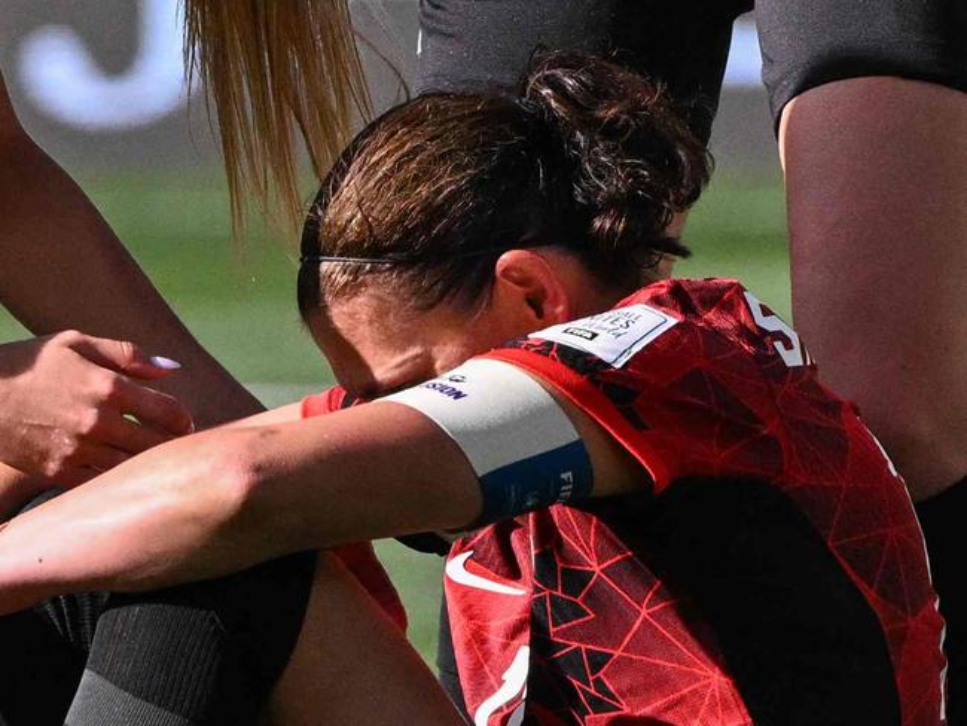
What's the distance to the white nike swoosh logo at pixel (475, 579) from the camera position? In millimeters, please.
~1877 millimeters
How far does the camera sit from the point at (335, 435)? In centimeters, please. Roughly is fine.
~163 centimeters
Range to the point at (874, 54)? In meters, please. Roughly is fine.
~1.94 meters
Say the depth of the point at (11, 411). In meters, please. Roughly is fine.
~1.88 meters
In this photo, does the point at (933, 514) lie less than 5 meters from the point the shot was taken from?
yes
